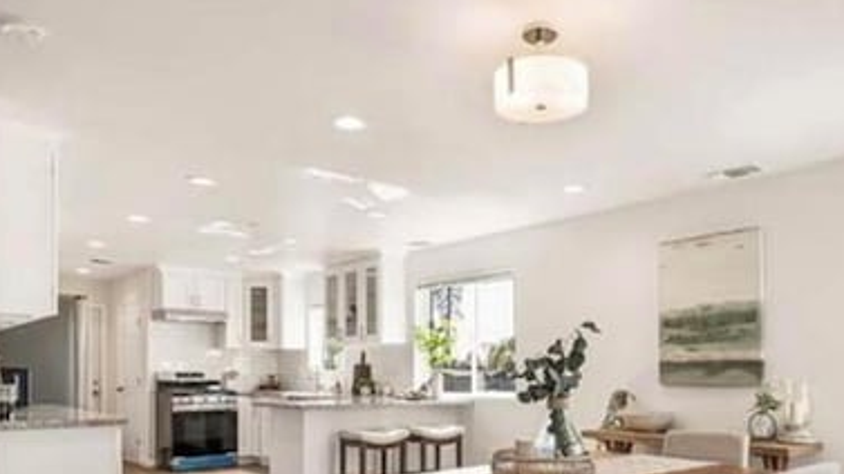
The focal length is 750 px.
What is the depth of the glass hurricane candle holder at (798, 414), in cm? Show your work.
Endpoints: (795, 381), (799, 441)
Real size ≈ 35.8 cm
Size in pixels = sqrt((799 - 795)^2 + (441 - 381)^2) = 60 px
Depth = focal length * real size / size in pixels = 750 * 35.8 / 60 = 447.5 cm
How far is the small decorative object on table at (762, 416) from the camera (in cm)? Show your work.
Endpoints: (764, 384), (763, 440)
Real size ≈ 32.9 cm
Size in pixels = sqrt((764 - 763)^2 + (440 - 384)^2) = 56 px
Depth = focal length * real size / size in pixels = 750 * 32.9 / 56 = 440.6 cm
